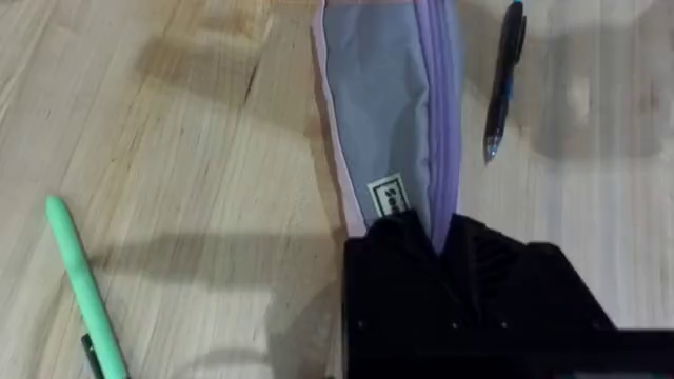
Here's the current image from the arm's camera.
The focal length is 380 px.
**Question:** What's the depth to the spot at pixel (553, 64)?
(A) 16.2 cm
(B) 32.7 cm
**Answer:** B

**Question:** the spot at pixel (514, 116) further than 59 cm from cam
(A) No
(B) Yes
**Answer:** A

**Question:** Estimate how far from the lens the spot at pixel (39, 92) is.
(A) 14.2 cm
(B) 24.4 cm
**Answer:** B

**Question:** Distance of the spot at pixel (595, 147) relative to the spot at pixel (661, 161)?
(A) 9.3 cm
(B) 6.4 cm
(C) 13.6 cm
(D) 4.4 cm
**Answer:** B

**Question:** Find the depth of the spot at pixel (472, 22).
(A) 32.0 cm
(B) 9.9 cm
(C) 57.6 cm
(D) 17.8 cm
**Answer:** A

**Question:** distance from the spot at pixel (574, 143) to the spot at pixel (514, 116)?
(A) 5.6 cm
(B) 2.6 cm
(C) 1.2 cm
**Answer:** A

**Question:** What distance is there between the spot at pixel (553, 64) and the spot at pixel (472, 22)?
(A) 7.9 cm
(B) 4.5 cm
**Answer:** A

**Question:** Guess how far the spot at pixel (595, 147) is from the lens.
(A) 31.5 cm
(B) 14.6 cm
**Answer:** A

